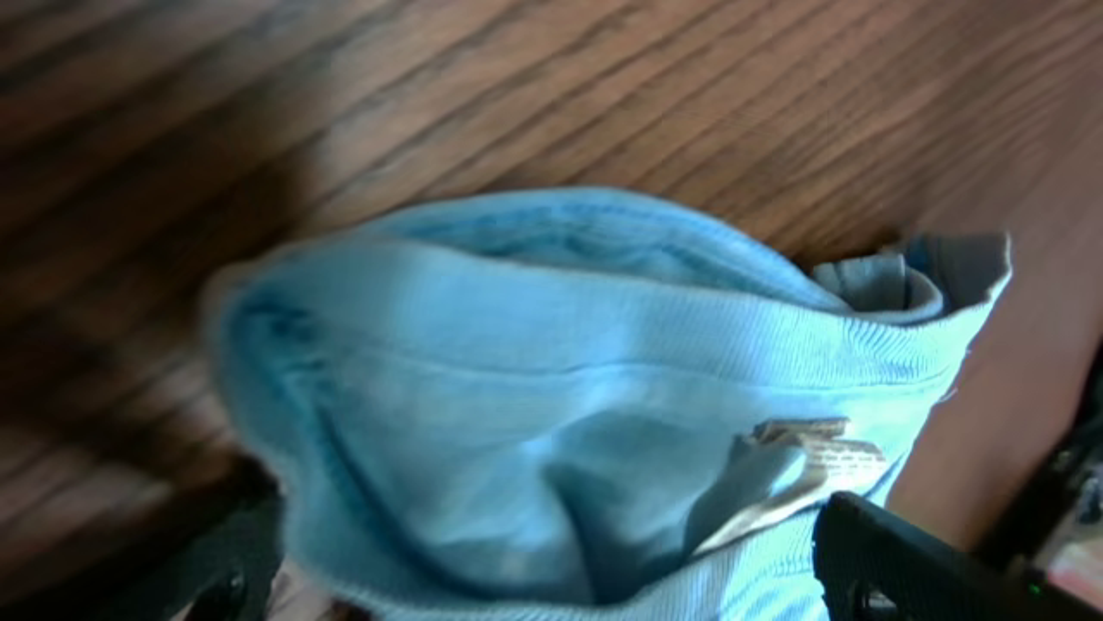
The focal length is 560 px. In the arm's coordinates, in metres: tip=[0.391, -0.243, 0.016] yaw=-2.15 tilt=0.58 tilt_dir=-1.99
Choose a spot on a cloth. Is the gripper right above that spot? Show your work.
Cloth: pixel (510, 361)
Spot straight below the gripper: (532, 494)
Gap right in the image ≈ -0.004 m
Gap up in the image ≈ 0.026 m
Image right, in the arm's axes = (cos(yaw), sin(yaw)) = (cos(-2.15), sin(-2.15)) = (-0.547, -0.837)
Image up, in the arm's axes = (-sin(yaw), cos(yaw)) = (0.837, -0.547)
Move = gap right × image right + gap up × image up = -0.004 × (-0.547, -0.837) + 0.026 × (0.837, -0.547) = (0.024, -0.011) m
New position = tip + move = (0.391, -0.243) + (0.024, -0.011) = (0.415, -0.254) m
Distance to move = √(0.024² + (-0.011)²) = 0.026 m
Lined up (within 0.02 m)? 0.026 ≥ 0.02, so no
